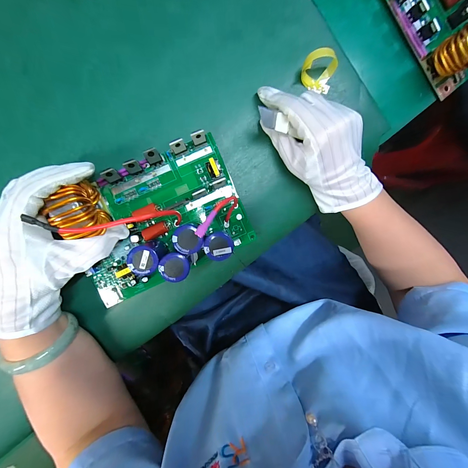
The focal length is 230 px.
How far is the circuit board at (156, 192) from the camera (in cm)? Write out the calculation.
Edges: (43, 220), (216, 144)
True size: about 19.6 cm
Size in the image = sqrt((216 - 43)^2 + (220 - 144)^2) = 189 px
Distance = focal length * true size / size in the image = 230 * 19.6 / 189 = 23.9 cm
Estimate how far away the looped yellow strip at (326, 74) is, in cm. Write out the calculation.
Edges: (327, 47), (310, 90)
True size: about 5.2 cm
Size in the image = sqrt((327 - 310)^2 + (90 - 47)^2) = 46 px
Distance = focal length * true size / size in the image = 230 * 5.2 / 46 = 26.0 cm
